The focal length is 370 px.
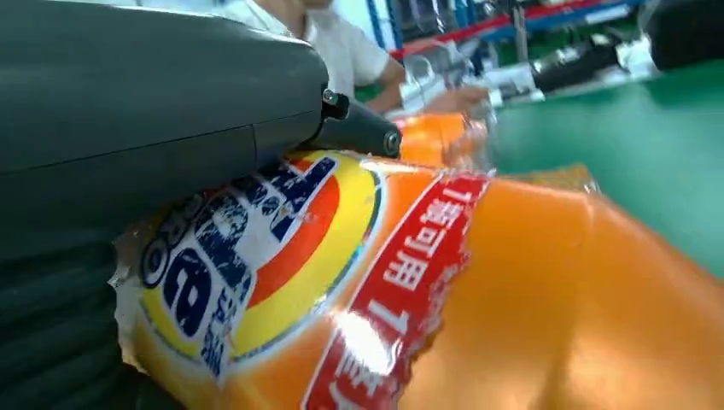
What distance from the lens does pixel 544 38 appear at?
2.28m

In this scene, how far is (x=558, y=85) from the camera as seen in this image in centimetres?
68.6

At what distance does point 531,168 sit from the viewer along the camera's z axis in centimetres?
40.1

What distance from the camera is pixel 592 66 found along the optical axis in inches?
26.35

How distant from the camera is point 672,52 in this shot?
58.4cm
